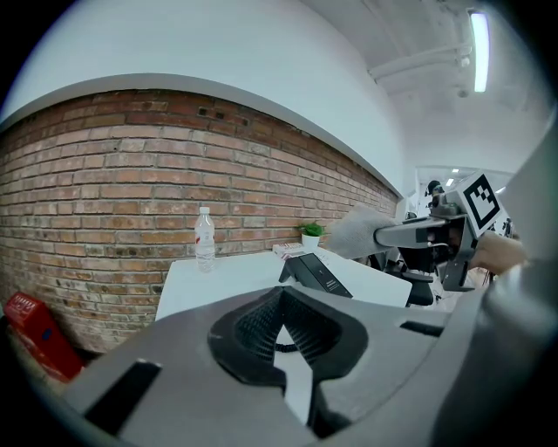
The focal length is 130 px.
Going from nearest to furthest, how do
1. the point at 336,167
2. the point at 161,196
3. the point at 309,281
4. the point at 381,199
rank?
the point at 309,281
the point at 161,196
the point at 336,167
the point at 381,199

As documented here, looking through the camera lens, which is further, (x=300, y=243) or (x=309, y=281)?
(x=300, y=243)

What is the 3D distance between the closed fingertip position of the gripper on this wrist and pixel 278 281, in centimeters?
35.6

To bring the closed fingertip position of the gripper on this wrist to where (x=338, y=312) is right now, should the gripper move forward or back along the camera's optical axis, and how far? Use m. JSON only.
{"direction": "back", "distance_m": 0.045}

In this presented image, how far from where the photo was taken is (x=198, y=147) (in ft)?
1.441

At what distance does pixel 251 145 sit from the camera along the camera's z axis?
0.555m

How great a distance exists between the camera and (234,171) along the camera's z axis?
1.768ft

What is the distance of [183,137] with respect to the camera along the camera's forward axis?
0.398 m

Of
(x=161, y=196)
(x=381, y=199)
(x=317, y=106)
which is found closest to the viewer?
(x=161, y=196)

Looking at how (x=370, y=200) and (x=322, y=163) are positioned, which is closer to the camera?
(x=322, y=163)

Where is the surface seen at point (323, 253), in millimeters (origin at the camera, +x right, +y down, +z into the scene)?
(243, 176, 719)

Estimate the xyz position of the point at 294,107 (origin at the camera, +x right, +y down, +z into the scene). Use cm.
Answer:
(6.2, -51.5, 47.8)

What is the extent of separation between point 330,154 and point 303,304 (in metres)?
1.004

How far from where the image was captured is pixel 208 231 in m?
0.401

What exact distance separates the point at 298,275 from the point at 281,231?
0.395m

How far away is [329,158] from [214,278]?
0.963 m

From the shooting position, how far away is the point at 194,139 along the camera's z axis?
0.424 meters

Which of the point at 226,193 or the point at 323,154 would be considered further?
the point at 323,154

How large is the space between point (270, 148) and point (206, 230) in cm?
49.1

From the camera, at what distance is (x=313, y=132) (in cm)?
64.3

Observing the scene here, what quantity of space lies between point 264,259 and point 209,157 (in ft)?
1.664

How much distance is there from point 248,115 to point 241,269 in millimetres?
690

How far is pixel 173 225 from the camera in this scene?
0.437m

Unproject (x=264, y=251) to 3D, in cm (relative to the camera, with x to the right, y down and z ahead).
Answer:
(-8.3, 15.4, 68.4)

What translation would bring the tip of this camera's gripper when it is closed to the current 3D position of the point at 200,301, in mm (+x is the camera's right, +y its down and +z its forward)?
(-216, 152, 172)

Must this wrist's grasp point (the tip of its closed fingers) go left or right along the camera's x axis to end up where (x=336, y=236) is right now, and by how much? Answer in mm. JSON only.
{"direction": "right", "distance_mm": 88}

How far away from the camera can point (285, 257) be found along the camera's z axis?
596mm
